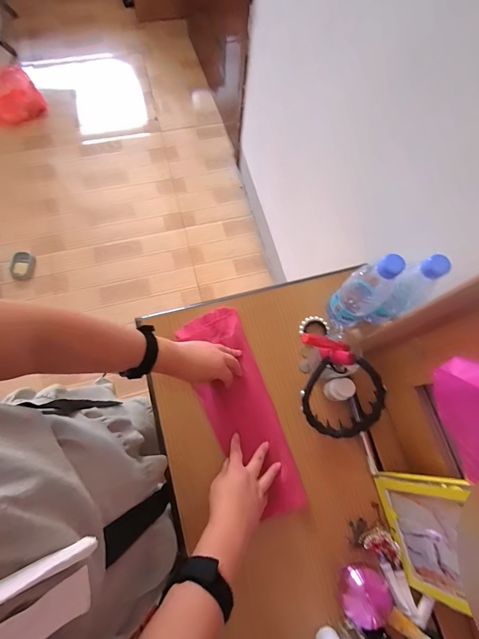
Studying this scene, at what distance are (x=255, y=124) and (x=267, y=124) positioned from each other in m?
0.049

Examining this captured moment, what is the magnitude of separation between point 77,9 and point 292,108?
5.209ft

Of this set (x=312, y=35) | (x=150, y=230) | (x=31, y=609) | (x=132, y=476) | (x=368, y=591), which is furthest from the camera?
(x=150, y=230)

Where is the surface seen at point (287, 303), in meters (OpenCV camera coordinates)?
(0.096, -0.032, 0.640)

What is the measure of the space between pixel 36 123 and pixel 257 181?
3.773 feet

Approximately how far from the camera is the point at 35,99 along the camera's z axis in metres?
1.719

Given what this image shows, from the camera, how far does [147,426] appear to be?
0.708 m

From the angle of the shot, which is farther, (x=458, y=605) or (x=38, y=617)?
(x=458, y=605)

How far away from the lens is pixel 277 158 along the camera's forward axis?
54.38 inches

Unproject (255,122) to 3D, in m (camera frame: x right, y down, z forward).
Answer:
(0.065, -0.811, 1.319)

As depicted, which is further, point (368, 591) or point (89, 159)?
point (89, 159)

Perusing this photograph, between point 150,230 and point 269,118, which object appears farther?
point 150,230

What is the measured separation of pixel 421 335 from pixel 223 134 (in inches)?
62.43

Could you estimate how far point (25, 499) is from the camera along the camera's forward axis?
0.198 m

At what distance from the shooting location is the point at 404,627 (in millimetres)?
485

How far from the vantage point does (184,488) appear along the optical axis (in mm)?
627

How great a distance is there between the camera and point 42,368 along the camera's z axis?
0.348 metres

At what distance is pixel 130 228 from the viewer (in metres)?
1.476

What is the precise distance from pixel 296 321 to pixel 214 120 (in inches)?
56.79

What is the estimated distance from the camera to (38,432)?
269 millimetres

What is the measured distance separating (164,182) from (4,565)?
1623 mm

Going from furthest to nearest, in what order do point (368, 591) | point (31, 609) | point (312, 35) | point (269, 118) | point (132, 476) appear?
point (269, 118) > point (312, 35) > point (368, 591) > point (132, 476) > point (31, 609)

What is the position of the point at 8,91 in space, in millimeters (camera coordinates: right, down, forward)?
(-1210, -1191, 1674)
